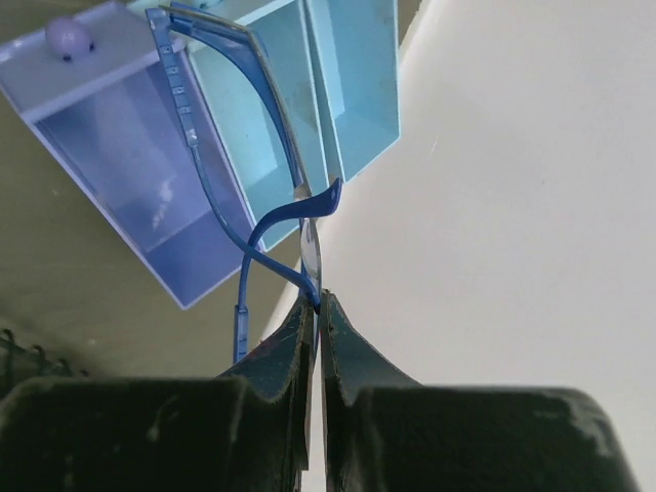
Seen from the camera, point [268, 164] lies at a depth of 36.2 cm.
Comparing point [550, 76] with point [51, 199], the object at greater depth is point [550, 76].
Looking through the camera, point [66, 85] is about 16.4 cm away.
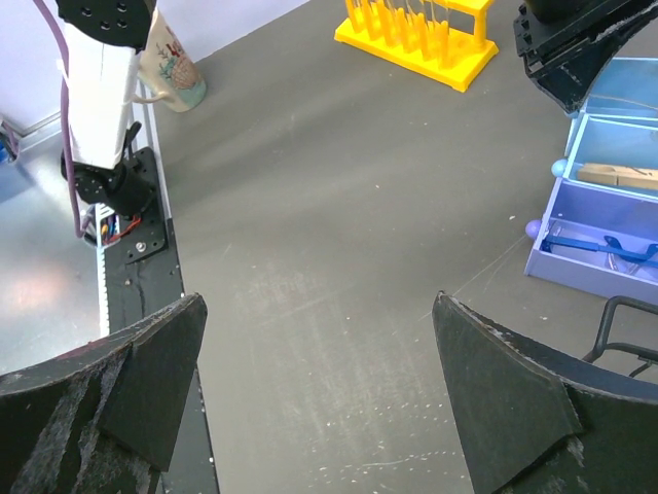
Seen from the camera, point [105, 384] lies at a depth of 8.1 cm.
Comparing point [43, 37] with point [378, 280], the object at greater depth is point [43, 37].
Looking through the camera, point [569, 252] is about 40.5 cm away.
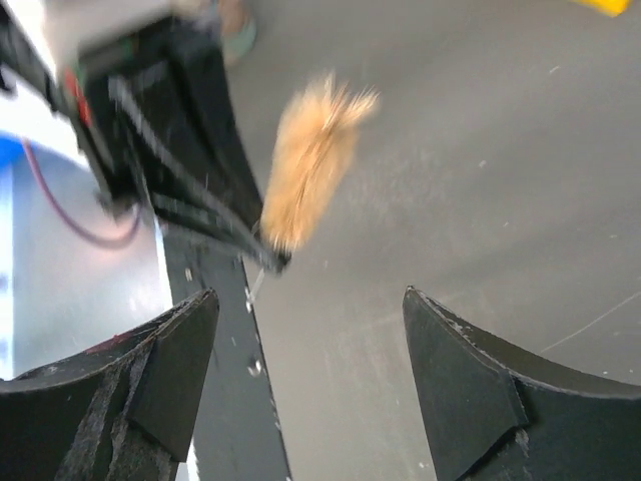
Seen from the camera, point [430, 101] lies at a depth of 40.9 cm.
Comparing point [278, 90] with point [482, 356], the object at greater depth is point [278, 90].
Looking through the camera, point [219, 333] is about 46.5 cm away.
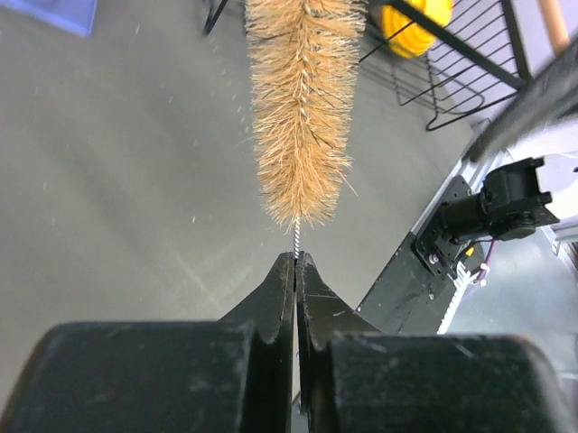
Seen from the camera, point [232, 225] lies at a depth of 34.6 cm.
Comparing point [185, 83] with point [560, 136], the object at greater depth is point [560, 136].
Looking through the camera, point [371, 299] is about 41.8 cm away.
